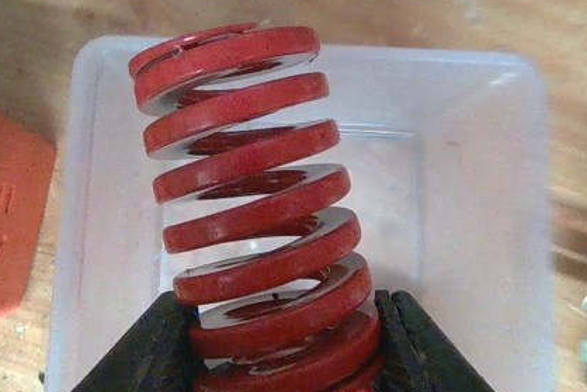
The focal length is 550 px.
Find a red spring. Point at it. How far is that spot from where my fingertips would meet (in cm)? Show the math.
Where the fingertips would meet: at (287, 317), depth: about 9.5 cm
Red spring: at (297, 349), depth: about 7.7 cm
Ahead = object depth - fingertip depth = 7.7 - 9.5 = -1.8 cm
Right of the fingertips: about 0.1 cm
Down from the fingertips: about -0.2 cm
Distance = sqrt(ahead^2 + right^2 + down^2) = sqrt((-1.8)^2 + 0.1^2 + (-0.2)^2) = 1.8 cm
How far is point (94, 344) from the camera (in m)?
0.130
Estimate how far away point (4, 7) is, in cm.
19.9
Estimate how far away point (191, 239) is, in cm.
7.9
